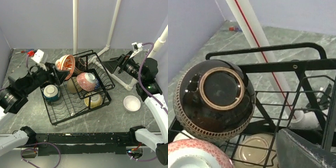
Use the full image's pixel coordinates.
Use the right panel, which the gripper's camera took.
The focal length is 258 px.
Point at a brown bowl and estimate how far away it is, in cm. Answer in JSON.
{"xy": [215, 99], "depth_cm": 29.7}
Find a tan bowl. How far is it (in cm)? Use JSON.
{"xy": [257, 162], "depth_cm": 44.1}
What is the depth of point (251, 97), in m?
0.322
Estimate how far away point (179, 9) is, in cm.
88.3
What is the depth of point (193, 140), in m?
0.292
